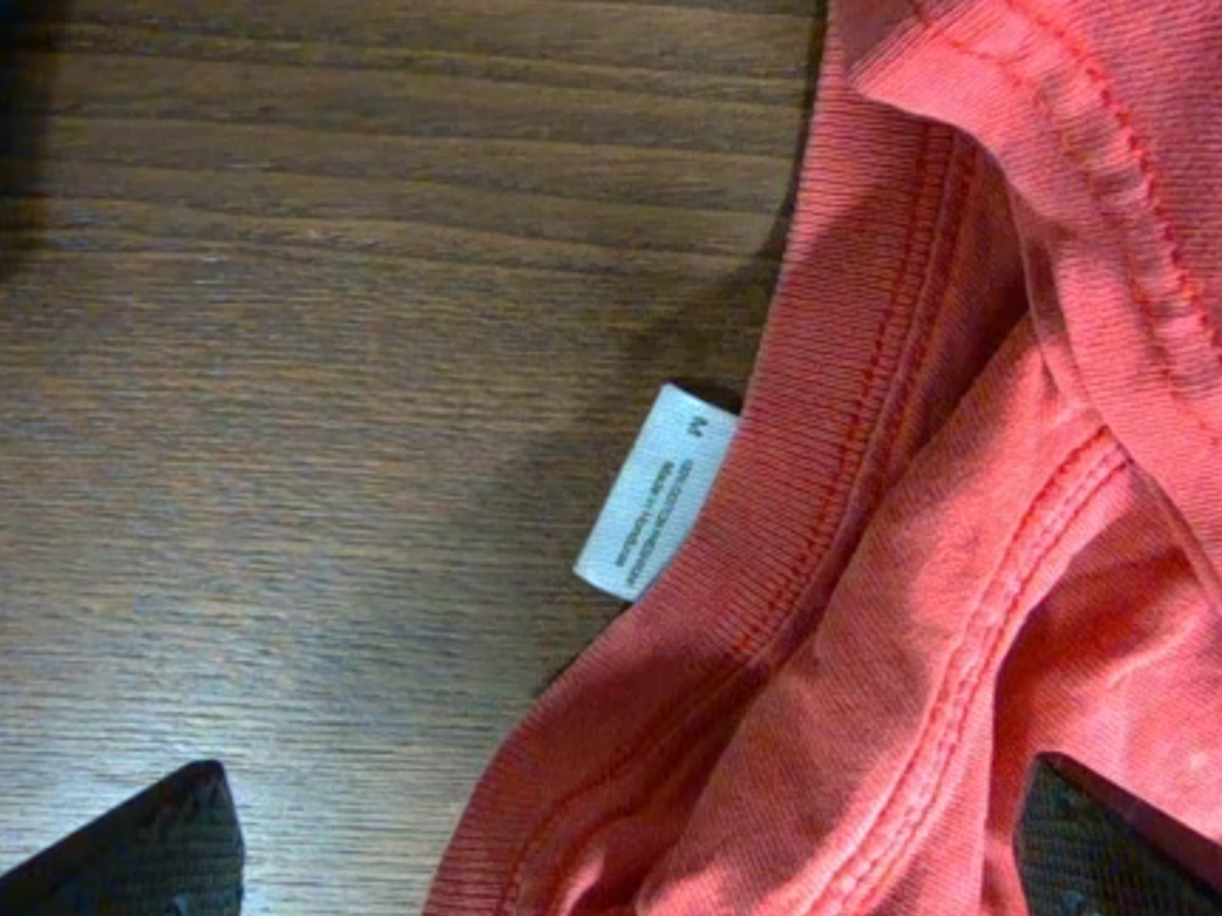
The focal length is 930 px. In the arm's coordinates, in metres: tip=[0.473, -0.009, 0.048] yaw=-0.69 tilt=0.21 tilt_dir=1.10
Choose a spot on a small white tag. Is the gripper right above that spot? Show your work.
Small white tag: at (642, 526)
Going straight down, the gripper lands at: (645, 631)
Error right in the image ≈ -0.001 m
Error up in the image ≈ 0.014 m
Image right, in the arm's axes = (cos(yaw), sin(yaw)) = (cos(-0.69), sin(-0.69)) = (0.771, -0.637)
Image up, in the arm's axes = (-sin(yaw), cos(yaw)) = (0.637, 0.771)
Move = error right * image right + error up * image up = -0.001 * (0.771, -0.637) + 0.014 * (0.637, 0.771) = (0.008, 0.011) m
New position = tip + move = (0.473, -0.009) + (0.008, 0.011) = (0.481, 0.002) m
Length of the move = sqrt(0.008^2 + 0.011^2) = 0.014 m
Lined up (within 0.02 m)? 0.014 < 0.02, so yes
